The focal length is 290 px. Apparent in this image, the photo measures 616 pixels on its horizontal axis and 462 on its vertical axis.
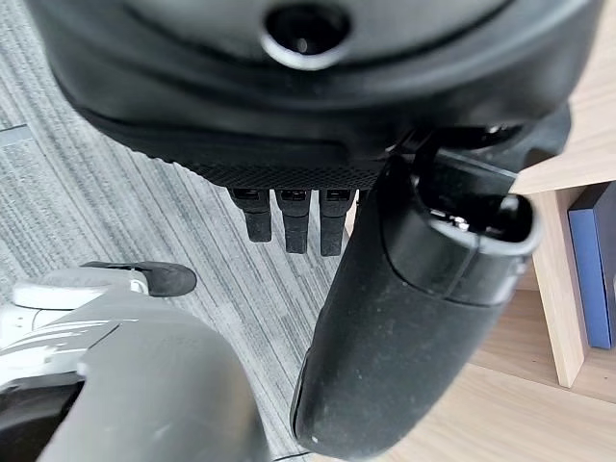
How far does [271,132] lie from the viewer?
53 mm

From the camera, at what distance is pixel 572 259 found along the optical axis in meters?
0.522

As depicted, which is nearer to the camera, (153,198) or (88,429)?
(88,429)

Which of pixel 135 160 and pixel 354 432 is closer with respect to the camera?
pixel 354 432

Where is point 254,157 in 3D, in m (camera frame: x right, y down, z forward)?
(-0.014, -0.018, 0.062)

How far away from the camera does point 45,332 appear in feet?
0.660

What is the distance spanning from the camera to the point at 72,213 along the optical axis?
1.618ft

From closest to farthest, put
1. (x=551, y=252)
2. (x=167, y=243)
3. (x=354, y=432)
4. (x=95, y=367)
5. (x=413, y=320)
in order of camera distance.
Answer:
(x=413, y=320), (x=354, y=432), (x=95, y=367), (x=551, y=252), (x=167, y=243)

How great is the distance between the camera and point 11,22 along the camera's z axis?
1.444 ft

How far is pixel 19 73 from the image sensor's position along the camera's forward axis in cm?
45.1

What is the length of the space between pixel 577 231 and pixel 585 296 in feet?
0.430

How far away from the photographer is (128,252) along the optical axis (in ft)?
1.752

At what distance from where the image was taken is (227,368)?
0.145m

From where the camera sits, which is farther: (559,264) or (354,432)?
(559,264)

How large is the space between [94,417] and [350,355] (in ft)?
0.328

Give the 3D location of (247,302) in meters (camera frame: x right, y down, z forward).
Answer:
(-0.166, 0.133, 0.658)

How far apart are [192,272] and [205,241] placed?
0.226ft

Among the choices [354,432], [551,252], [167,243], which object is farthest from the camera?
[167,243]

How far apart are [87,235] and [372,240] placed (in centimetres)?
60.1

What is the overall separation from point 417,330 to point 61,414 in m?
0.137

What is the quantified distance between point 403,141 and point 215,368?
13.1 centimetres

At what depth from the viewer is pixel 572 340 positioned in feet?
1.753

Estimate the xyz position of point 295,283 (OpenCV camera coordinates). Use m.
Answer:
(-0.064, 0.099, 0.723)
